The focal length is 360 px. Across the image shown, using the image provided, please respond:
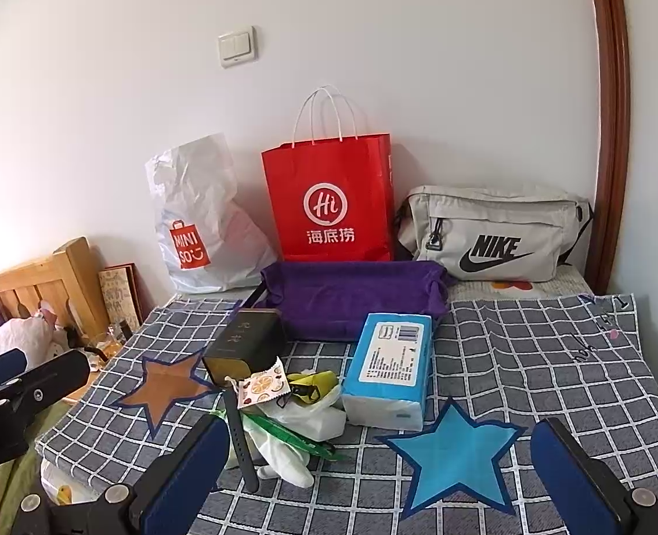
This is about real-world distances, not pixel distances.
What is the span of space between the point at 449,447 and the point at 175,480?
1.128 feet

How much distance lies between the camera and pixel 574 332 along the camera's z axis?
18.41 inches

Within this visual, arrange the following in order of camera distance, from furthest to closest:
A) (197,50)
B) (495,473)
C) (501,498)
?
(197,50), (495,473), (501,498)

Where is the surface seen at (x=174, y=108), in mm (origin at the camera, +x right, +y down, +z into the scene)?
(-399, -409, 783)

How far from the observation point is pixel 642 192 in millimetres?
505

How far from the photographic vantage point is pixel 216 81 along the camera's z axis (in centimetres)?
73.8

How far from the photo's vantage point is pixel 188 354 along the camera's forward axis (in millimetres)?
577

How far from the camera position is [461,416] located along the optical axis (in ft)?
1.227

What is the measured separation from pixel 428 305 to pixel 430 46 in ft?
1.757

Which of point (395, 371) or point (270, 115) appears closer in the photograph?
point (395, 371)

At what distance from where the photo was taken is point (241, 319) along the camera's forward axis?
0.536 m

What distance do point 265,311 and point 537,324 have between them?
1.448ft

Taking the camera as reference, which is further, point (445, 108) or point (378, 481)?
point (445, 108)

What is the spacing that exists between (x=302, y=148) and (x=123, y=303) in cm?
78.3

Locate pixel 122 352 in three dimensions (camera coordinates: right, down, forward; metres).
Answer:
(-0.413, 0.149, 0.605)

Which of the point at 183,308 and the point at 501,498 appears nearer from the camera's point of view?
the point at 501,498

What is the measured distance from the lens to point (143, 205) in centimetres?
91.9

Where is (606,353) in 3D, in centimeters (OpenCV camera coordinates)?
(41.3, 11.7, 40.6)

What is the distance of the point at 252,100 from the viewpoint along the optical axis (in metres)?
0.745

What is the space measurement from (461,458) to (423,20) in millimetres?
780

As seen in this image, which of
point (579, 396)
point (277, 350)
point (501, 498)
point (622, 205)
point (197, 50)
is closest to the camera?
point (501, 498)

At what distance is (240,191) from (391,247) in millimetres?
397

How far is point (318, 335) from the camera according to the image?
54.8 centimetres
